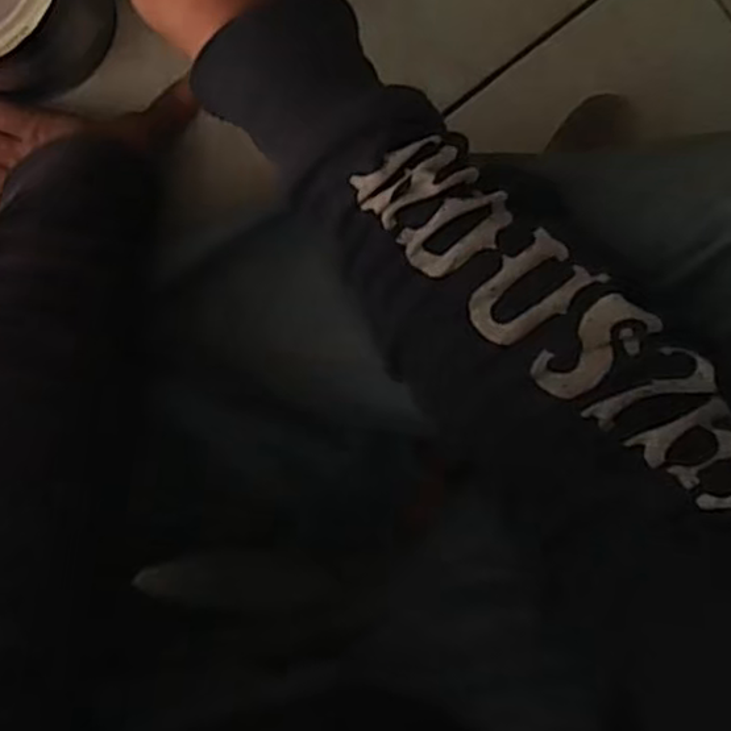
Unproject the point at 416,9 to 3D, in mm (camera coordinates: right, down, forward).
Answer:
(30, -210, 490)

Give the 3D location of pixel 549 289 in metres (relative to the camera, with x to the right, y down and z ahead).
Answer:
(0.063, -0.027, 0.301)

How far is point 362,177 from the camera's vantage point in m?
0.311

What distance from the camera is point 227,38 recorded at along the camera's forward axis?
1.044ft

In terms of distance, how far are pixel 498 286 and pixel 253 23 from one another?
0.134 meters

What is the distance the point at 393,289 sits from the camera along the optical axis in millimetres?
321

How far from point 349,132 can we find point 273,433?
0.180 m

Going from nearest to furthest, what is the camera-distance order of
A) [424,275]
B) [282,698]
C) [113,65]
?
1. [424,275]
2. [282,698]
3. [113,65]

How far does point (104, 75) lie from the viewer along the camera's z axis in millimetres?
484

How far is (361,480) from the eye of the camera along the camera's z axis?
0.445 m

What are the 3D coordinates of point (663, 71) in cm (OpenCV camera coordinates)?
(18.4, -18.2, 52.0)

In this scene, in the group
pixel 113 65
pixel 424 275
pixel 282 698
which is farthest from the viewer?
pixel 113 65

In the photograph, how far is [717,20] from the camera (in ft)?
1.682

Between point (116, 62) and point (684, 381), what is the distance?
0.363 meters

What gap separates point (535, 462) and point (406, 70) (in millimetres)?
282

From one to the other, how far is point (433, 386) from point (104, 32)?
0.951 ft

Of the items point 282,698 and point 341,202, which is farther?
point 282,698

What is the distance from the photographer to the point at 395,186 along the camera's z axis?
0.306m

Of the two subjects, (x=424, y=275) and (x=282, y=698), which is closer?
(x=424, y=275)

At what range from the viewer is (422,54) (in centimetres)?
49.4

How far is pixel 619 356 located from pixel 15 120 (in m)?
0.346

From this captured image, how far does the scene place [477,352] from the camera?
30.6cm
